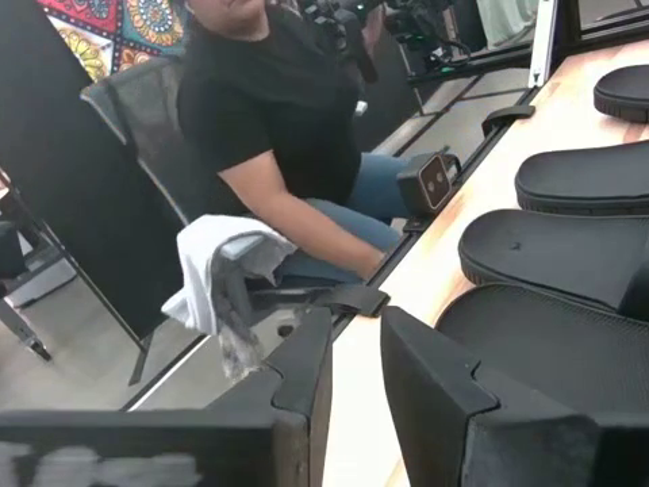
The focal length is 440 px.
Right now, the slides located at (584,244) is 24.0 centimetres from the gripper tips.
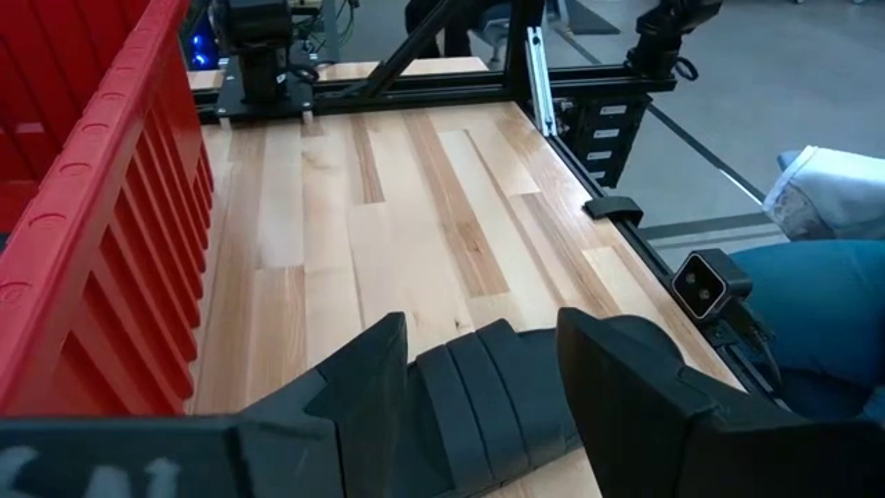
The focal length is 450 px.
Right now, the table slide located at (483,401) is 18.1 centimetres from the gripper tips.
